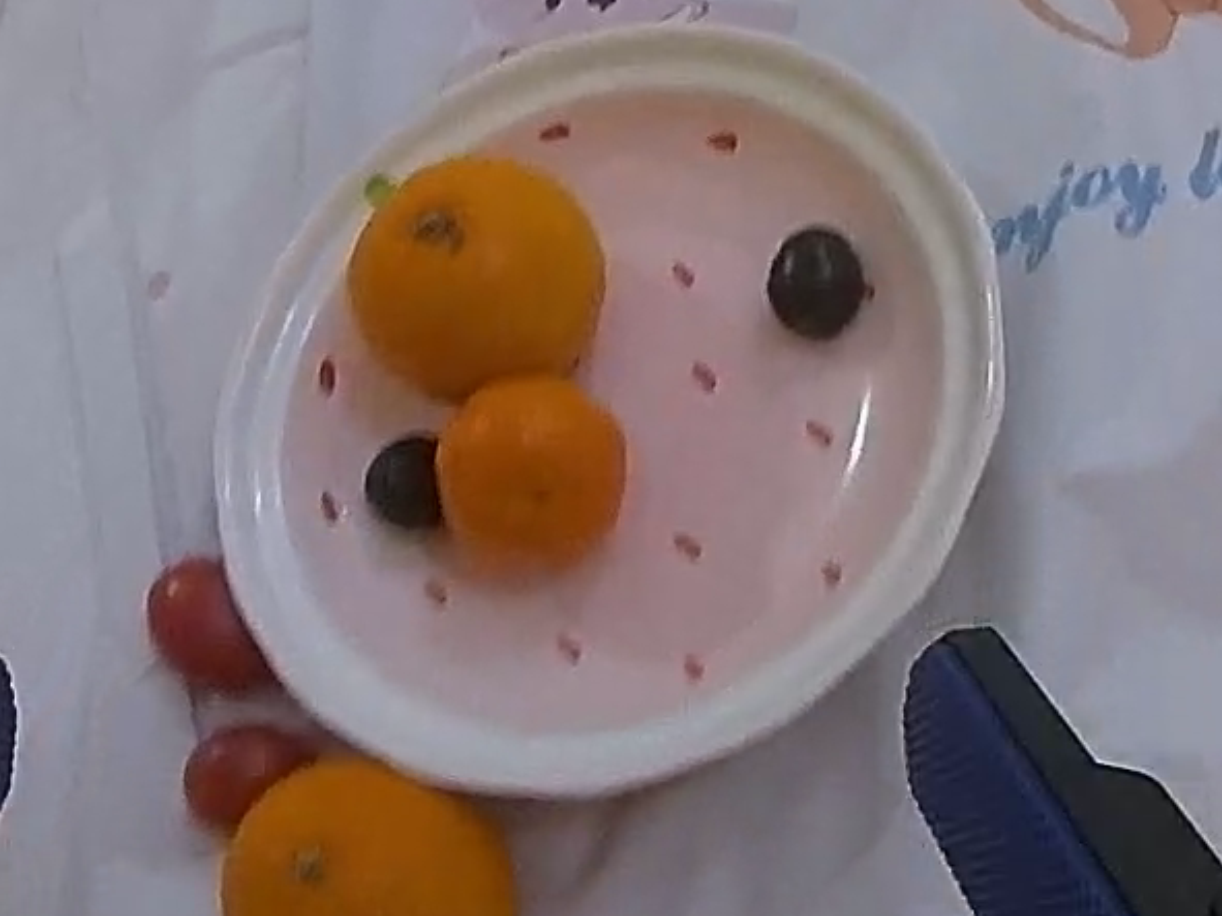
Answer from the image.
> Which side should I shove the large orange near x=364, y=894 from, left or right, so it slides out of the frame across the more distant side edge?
Left.
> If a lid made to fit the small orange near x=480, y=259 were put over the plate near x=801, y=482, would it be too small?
Yes.
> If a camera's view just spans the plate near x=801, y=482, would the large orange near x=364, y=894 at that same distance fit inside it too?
Yes.
